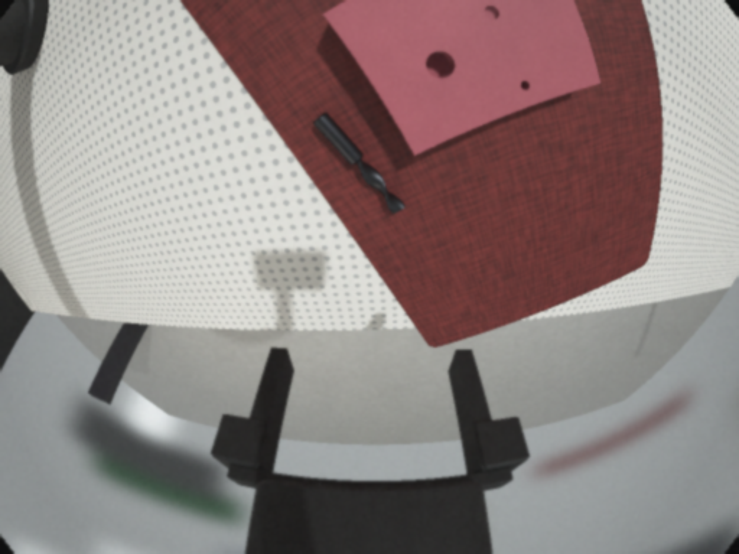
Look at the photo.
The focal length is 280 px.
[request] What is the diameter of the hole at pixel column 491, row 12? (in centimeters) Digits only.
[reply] 0.8
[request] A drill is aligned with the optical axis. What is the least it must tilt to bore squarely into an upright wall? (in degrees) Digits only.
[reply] 47
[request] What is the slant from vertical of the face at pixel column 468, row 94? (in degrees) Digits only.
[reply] 90
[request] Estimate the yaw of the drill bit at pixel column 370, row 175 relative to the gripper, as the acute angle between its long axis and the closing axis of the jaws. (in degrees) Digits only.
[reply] 52
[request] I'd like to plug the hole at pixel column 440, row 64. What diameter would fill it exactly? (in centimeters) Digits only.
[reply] 1.4
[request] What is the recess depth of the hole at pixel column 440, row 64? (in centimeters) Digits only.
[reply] 1.2
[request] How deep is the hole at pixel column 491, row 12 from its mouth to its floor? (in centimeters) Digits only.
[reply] 0.3
